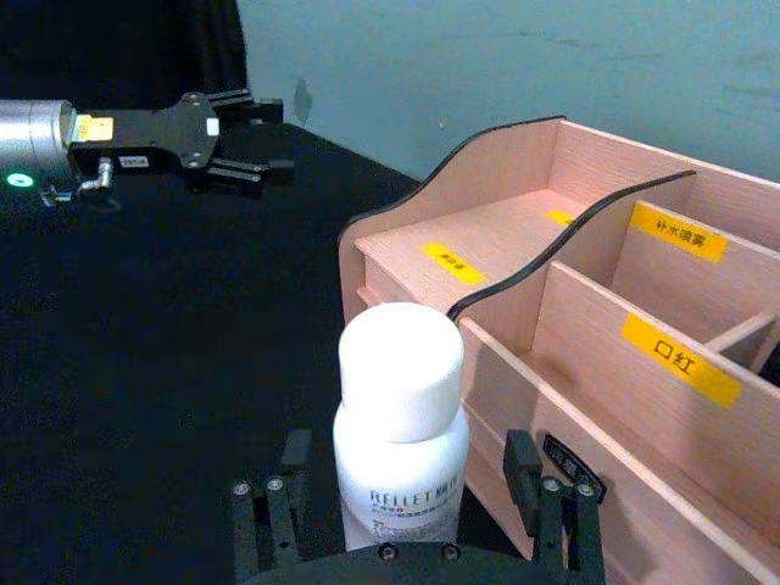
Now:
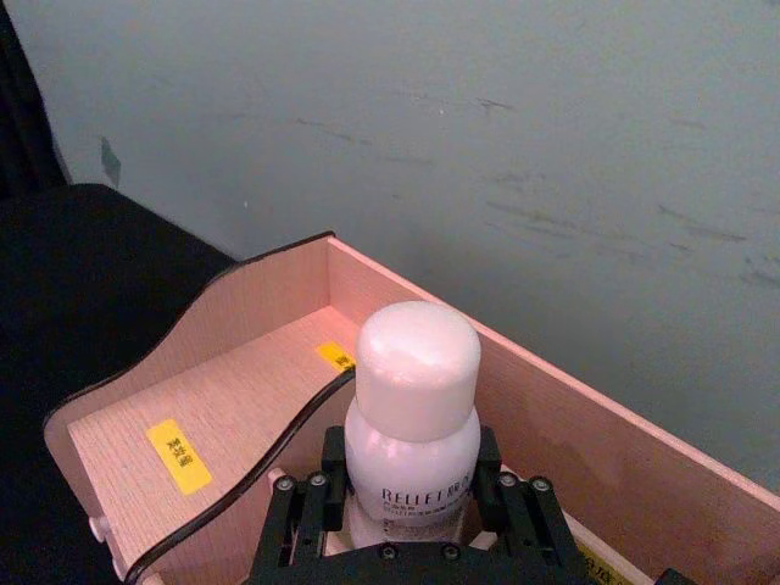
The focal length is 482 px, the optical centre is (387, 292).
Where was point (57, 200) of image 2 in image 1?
[257, 132]
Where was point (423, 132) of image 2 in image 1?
[661, 24]
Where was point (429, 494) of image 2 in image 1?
moved
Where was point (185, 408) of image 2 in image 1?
[446, 238]
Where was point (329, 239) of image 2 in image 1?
[562, 121]
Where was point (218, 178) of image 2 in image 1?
[416, 102]
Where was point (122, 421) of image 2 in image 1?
[397, 241]
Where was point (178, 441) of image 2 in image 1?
[448, 255]
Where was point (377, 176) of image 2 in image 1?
[597, 77]
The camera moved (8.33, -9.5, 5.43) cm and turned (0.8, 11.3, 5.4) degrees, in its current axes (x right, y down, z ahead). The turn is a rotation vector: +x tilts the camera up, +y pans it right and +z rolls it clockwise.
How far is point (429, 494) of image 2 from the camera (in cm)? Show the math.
Match in image 1: it moved, so can't triangulate
Depth by eye ~ 13.3 cm
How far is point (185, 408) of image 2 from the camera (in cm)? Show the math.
Match in image 1: (446, 238)
Lens distortion: small
Without the rotation = (446, 238) rotated by (-0.8, -11.3, -5.4) degrees = (346, 244)
Disparity in y = 244 - 408 = -164 px
Pixels from centre = 244 - 292 = -48 px
Depth = (focal length * move down - pixels from centre * move ahead) / disparity = (482 * (-9.5) - (-48) * 5.43) / (-164) = (-4579 - (-260.64)) / (-164) = -4318.36 / (-164) = 26.3 cm
